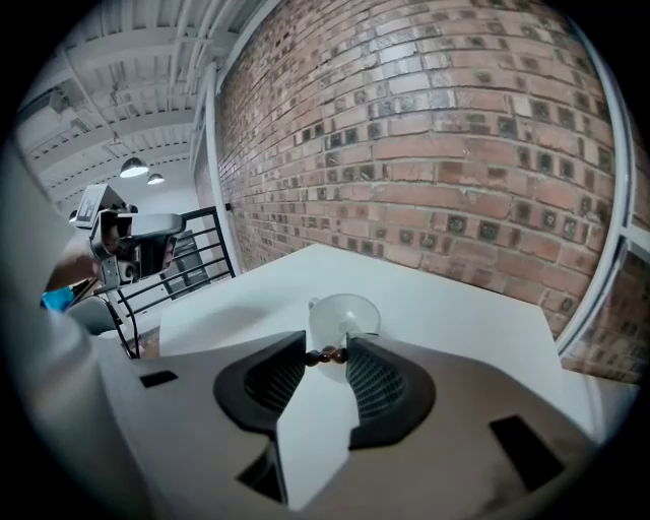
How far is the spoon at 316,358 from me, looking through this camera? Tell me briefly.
The z-distance from the camera to the spoon at 316,358 is 10 cm.
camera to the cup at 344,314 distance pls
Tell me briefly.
The cup at 344,314 is at a depth of 19 cm.
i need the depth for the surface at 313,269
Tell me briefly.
From where the picture was taken, the surface at 313,269 is about 46 cm away.
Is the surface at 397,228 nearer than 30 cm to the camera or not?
no
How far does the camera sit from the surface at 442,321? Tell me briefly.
The surface at 442,321 is at a depth of 24 cm.
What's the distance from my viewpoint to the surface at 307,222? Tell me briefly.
The distance from the camera to the surface at 307,222 is 69 cm.
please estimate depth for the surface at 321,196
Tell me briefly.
Relative to the camera, the surface at 321,196 sits at a depth of 58 cm.
